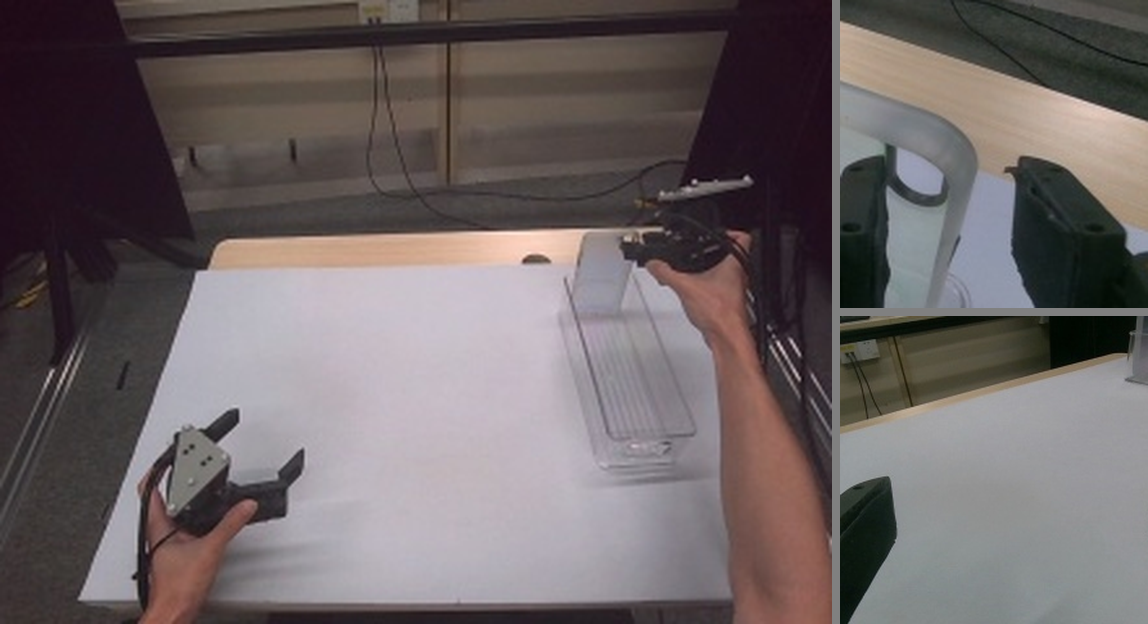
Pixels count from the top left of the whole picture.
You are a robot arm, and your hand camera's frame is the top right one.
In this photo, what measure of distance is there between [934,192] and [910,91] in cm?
23.9

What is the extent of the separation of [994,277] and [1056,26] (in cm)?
136.5

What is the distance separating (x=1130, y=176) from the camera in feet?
1.032

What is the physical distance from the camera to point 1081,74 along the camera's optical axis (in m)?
1.399

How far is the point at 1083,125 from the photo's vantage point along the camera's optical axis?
1.096 feet

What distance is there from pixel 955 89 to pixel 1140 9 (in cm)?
142.3

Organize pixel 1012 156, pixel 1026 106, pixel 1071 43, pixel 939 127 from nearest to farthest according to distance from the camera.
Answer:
pixel 939 127 < pixel 1012 156 < pixel 1026 106 < pixel 1071 43

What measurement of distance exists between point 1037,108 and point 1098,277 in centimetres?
26.3

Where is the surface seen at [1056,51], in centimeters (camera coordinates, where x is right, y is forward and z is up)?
(17.9, 143.7, 30.6)

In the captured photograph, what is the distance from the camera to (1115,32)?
60.33 inches

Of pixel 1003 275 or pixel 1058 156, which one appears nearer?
pixel 1003 275

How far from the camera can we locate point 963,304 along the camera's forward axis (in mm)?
142

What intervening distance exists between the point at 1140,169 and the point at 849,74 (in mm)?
208

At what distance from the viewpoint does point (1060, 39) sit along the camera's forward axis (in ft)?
4.831

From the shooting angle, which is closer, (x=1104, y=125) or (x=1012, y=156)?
(x=1012, y=156)

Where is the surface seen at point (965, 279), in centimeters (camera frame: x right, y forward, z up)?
(-1.5, 22.7, -6.2)

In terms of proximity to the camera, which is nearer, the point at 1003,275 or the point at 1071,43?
the point at 1003,275

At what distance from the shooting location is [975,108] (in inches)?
12.78

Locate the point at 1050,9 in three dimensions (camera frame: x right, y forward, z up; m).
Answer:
(0.172, 1.541, 0.464)

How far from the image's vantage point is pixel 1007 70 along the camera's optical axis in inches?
53.35

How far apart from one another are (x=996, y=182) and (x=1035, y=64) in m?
1.166

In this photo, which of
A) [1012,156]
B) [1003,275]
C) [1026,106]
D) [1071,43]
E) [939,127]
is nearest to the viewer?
[939,127]

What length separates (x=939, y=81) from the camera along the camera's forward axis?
0.333 m
